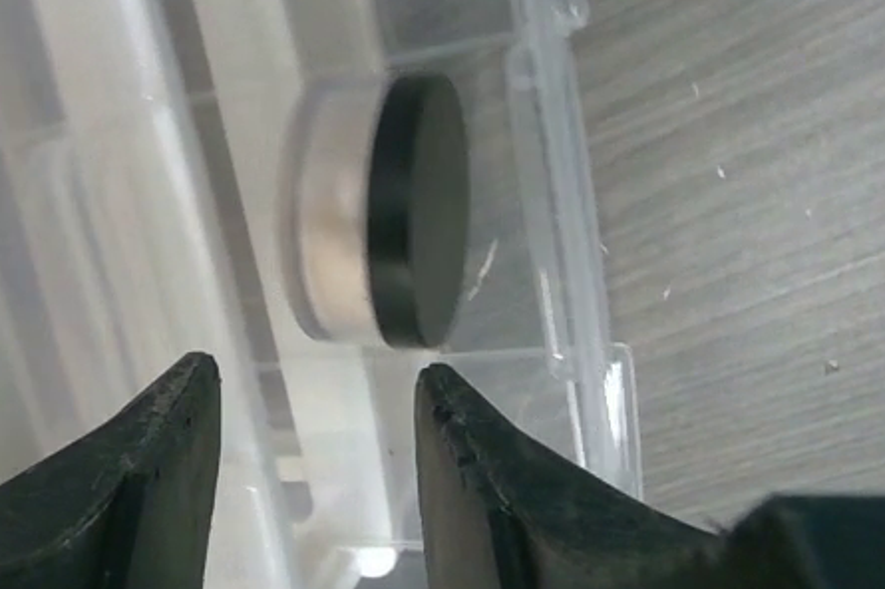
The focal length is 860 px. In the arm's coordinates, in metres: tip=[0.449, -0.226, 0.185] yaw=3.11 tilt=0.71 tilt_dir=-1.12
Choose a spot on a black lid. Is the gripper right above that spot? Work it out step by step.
Black lid: pixel (418, 156)
Spot straight below the gripper: (404, 286)
Offset right in the picture ≈ -0.001 m
Offset up in the picture ≈ 0.029 m
Picture right, in the arm's axes = (cos(yaw), sin(yaw)) = (cos(3.11), sin(3.11)) = (-1.000, 0.032)
Picture up, in the arm's axes = (-sin(yaw), cos(yaw)) = (-0.032, -1.000)
Move = offset right × picture right + offset up × picture up = -0.001 × (-1.000, 0.032) + 0.029 × (-0.032, -1.000) = (0.000, -0.029) m
Goal = tip + move = (0.449, -0.226) + (0.000, -0.029) = (0.449, -0.255) m
Distance to move = √(0.000² + (-0.029)²) = 0.029 m
Lined up (within 0.02 m)? 0.029 ≥ 0.02, so no
